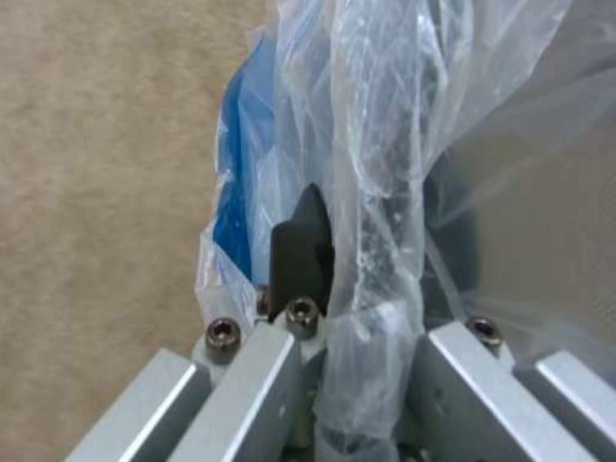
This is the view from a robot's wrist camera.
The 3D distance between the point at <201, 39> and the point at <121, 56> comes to 4 in.
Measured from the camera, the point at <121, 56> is 19 in away.
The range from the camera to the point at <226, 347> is 4 in.
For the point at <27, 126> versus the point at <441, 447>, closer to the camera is the point at <441, 447>.
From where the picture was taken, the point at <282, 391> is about 3 in away.
